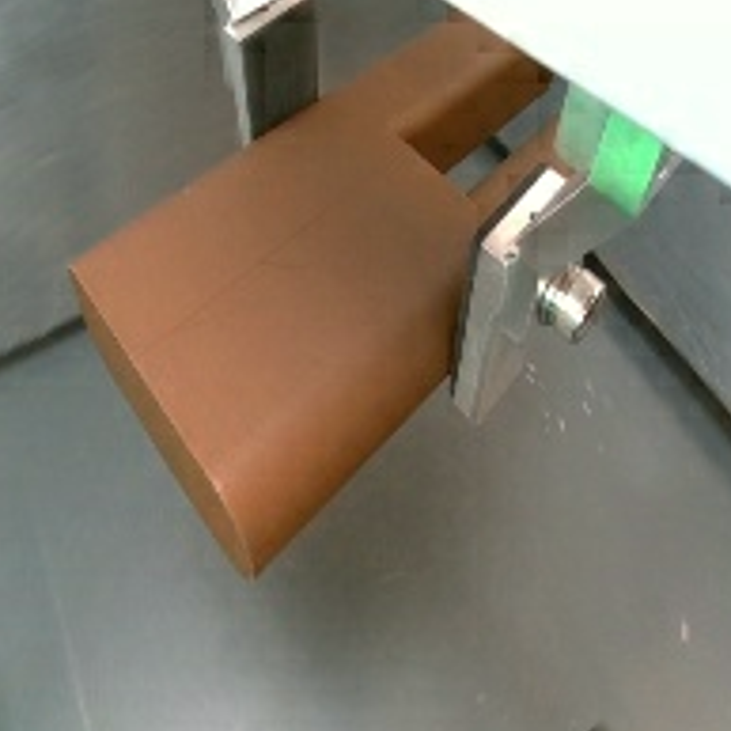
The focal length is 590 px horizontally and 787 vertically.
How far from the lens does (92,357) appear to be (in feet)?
0.83

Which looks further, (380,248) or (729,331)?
(729,331)

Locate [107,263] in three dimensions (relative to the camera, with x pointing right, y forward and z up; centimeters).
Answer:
(-5.7, 12.8, 1.7)

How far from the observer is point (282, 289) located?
0.406 feet

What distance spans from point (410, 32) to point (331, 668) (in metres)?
0.23

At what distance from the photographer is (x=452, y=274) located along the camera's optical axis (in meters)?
0.13

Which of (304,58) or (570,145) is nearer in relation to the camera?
(570,145)

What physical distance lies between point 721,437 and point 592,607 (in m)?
0.09

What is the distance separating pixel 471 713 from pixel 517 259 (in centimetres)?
13.3

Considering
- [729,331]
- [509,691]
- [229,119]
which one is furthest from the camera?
[229,119]

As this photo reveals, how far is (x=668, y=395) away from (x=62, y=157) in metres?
0.27

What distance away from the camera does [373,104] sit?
0.517 feet

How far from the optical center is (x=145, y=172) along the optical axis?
257 millimetres

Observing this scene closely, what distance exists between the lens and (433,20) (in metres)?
0.30

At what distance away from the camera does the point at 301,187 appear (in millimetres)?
140

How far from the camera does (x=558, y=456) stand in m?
0.24

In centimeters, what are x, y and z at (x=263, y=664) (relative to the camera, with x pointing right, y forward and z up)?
(-3.5, 19.8, -7.7)

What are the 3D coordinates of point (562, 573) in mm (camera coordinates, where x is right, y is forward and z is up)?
(72, 217, -57)

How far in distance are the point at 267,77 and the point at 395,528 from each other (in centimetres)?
13.1

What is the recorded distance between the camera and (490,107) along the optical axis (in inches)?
7.04

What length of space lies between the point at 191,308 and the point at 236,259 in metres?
0.01

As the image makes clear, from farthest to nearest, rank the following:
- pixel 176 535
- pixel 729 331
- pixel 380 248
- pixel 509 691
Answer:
pixel 729 331, pixel 176 535, pixel 509 691, pixel 380 248

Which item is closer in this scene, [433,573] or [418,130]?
[418,130]
